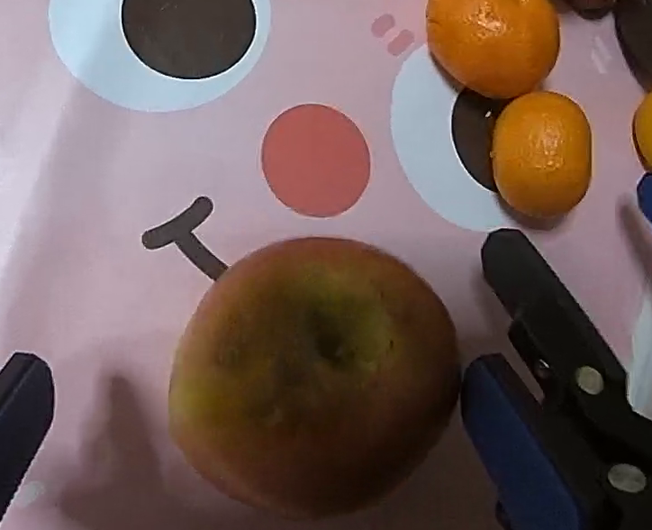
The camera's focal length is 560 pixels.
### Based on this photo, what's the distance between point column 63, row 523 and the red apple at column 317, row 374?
96 mm

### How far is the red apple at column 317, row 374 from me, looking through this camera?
106 mm

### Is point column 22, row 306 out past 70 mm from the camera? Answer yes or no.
Yes

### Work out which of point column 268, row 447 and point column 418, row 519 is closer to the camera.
Point column 268, row 447

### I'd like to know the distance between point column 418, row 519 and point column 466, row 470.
24 mm

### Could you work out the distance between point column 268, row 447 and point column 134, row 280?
66 mm

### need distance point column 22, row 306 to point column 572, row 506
137 mm

